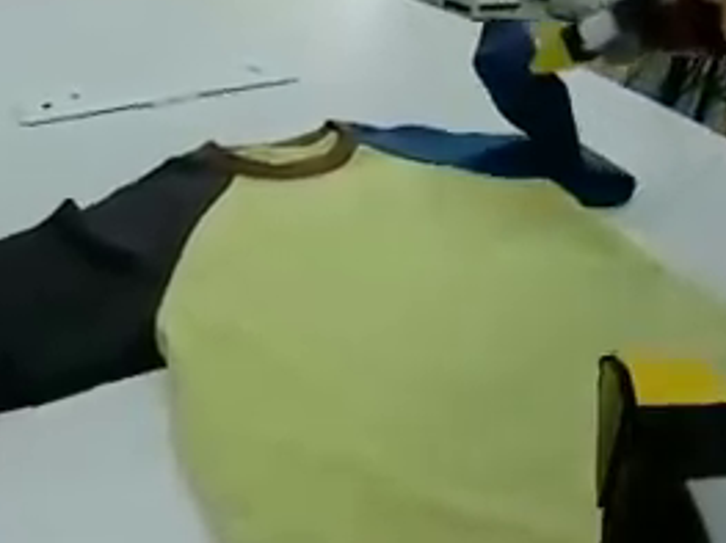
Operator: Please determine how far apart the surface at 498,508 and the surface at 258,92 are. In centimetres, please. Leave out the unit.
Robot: 46.2
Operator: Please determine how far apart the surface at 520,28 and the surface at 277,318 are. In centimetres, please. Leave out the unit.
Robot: 30.8
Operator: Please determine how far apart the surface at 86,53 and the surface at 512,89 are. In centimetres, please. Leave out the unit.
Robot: 46.9
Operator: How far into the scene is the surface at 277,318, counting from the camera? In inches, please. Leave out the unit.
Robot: 12.5
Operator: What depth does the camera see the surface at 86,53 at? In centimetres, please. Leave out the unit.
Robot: 57.9
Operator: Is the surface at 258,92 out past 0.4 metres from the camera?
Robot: yes
